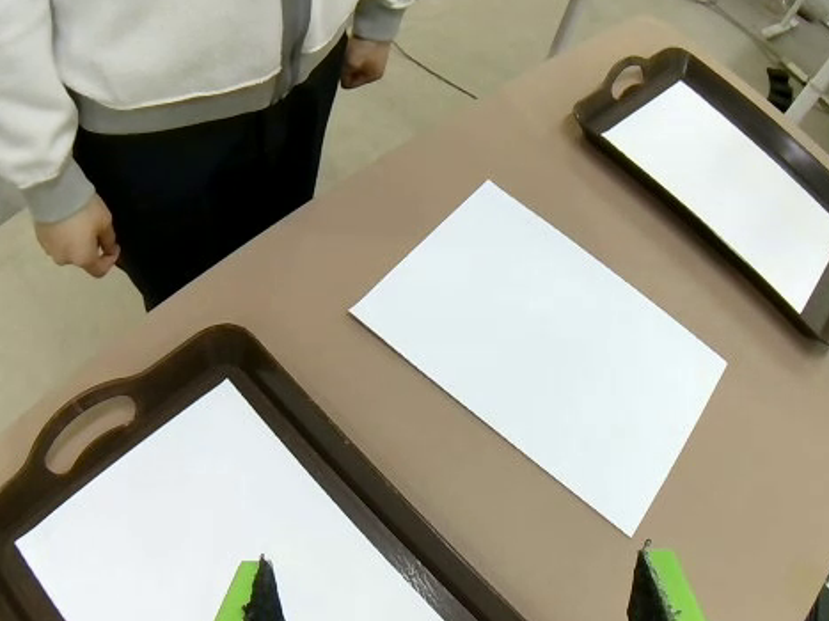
1. Find which of the paper seen at [544, 345] and the white sheet seen at [691, 149] lies farther from the camera.
The white sheet is the more distant one.
2. Actual length of the paper seen at [544, 345], please. A rough figure will do.
That's around 30 cm.
